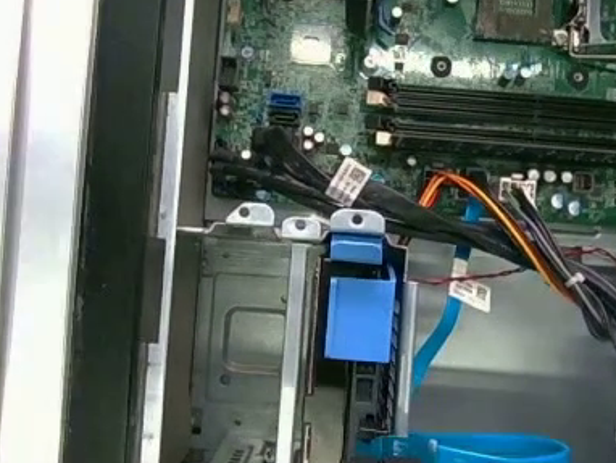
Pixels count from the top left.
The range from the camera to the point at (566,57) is 13.5 inches.
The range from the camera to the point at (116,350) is 7.5 inches.
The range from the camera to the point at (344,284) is 8.0 inches.
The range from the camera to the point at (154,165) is 7.6 inches.
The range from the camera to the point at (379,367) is 8.2 inches.
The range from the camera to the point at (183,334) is 12.6 inches.
